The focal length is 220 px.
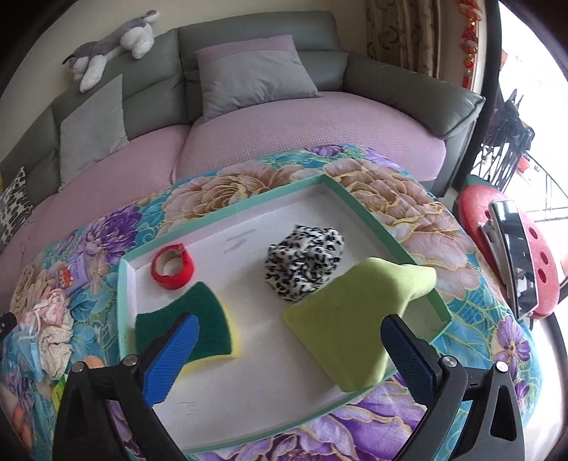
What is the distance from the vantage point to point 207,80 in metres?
0.553

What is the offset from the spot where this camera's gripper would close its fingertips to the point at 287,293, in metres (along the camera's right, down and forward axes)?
(-0.001, 0.002, 0.069)

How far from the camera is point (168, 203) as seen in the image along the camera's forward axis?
32.2 cm

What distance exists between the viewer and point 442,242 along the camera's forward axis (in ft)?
0.697

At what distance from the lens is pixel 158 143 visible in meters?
0.557

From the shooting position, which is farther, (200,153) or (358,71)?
(358,71)

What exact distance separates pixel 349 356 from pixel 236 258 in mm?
157

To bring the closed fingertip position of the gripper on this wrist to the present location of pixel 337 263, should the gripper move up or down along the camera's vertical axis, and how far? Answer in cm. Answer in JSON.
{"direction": "up", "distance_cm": 2.4}

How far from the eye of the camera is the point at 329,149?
38.1 cm

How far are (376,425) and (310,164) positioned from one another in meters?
0.365

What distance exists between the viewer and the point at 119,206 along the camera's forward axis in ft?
1.181

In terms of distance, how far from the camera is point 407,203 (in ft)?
0.858

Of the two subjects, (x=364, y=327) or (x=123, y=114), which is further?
(x=123, y=114)

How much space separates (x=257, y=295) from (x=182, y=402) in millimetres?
133

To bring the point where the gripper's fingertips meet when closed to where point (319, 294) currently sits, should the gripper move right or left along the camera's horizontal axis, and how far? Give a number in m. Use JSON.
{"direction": "right", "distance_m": 0.024}

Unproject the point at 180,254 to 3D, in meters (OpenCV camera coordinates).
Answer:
(-0.123, 0.004, 0.230)

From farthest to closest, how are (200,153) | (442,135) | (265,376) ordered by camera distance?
1. (442,135)
2. (200,153)
3. (265,376)

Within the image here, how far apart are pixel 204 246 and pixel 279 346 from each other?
5.89 inches

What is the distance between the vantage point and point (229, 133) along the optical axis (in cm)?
48.4

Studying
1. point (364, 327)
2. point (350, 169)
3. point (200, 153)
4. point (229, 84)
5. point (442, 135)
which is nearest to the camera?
point (364, 327)

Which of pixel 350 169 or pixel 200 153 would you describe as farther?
pixel 200 153

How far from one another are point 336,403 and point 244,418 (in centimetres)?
7.9

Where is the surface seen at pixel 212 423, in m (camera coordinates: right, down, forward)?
(-0.066, 0.151, 0.138)

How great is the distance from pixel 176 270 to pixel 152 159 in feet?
1.444

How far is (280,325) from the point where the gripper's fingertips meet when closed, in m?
0.069

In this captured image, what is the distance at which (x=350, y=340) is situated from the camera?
0.474 feet

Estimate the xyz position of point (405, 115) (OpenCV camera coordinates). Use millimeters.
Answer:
(389, -449, 545)
